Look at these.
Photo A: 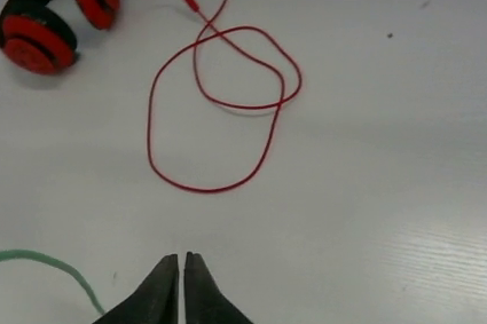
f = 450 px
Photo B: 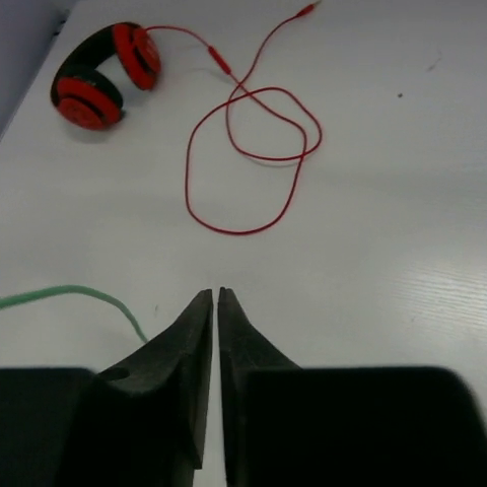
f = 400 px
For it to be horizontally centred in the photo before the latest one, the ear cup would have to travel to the right.
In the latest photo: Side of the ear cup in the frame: left.
